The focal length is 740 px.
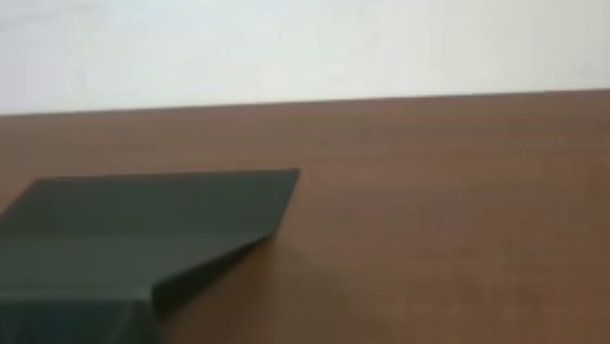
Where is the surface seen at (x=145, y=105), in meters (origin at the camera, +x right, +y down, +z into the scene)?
(-0.143, -0.061, 0.697)

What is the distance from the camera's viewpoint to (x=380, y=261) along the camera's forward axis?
441 mm

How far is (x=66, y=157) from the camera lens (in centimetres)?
62.6

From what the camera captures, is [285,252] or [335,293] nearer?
[335,293]

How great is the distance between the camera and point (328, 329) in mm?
398

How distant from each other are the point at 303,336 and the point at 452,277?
0.092 m

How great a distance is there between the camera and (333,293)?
423 mm

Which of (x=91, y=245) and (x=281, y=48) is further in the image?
(x=281, y=48)

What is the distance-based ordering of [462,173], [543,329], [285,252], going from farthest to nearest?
[462,173] > [285,252] > [543,329]

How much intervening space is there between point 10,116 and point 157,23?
0.178 metres

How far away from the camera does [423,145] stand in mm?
559

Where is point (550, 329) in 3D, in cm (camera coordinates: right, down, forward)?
(12.8, 8.2, 37.0)

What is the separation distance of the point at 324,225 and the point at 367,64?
0.663 ft

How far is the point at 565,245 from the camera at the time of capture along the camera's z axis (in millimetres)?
426

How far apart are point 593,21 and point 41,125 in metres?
0.491

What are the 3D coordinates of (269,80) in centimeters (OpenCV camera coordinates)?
(-2.8, -8.1, 66.0)

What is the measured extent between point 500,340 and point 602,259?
9.1 centimetres

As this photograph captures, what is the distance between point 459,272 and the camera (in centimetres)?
42.1

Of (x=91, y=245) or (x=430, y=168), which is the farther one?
(x=430, y=168)

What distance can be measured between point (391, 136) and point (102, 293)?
318 millimetres

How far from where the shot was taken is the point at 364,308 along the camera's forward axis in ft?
1.336

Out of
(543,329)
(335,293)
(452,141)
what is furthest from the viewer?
(452,141)

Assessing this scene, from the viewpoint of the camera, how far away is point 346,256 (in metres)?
0.451
